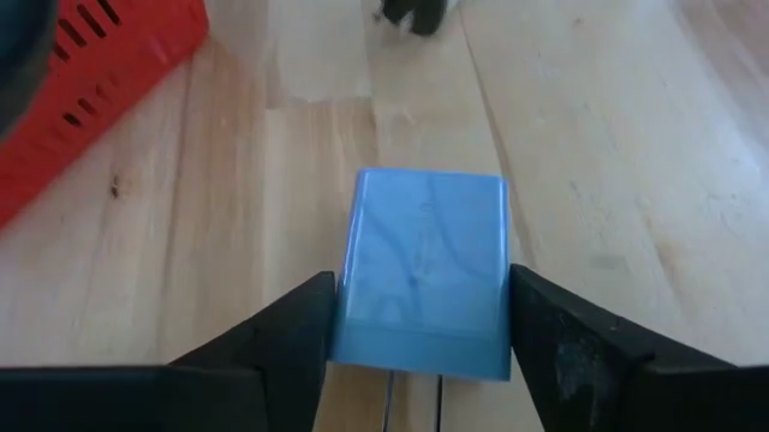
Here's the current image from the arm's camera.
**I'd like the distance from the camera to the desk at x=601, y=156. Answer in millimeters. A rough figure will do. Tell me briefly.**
Seen from the camera, the desk at x=601, y=156 lies at a depth of 141 mm.

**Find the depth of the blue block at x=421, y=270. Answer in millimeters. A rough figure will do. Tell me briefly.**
The blue block at x=421, y=270 sits 100 mm from the camera.

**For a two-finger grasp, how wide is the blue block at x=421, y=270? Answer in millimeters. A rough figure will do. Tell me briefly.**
The width of the blue block at x=421, y=270 is 43 mm.

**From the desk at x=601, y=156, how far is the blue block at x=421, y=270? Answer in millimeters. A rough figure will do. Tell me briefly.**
The straight-line distance between the desk at x=601, y=156 and the blue block at x=421, y=270 is 89 mm.

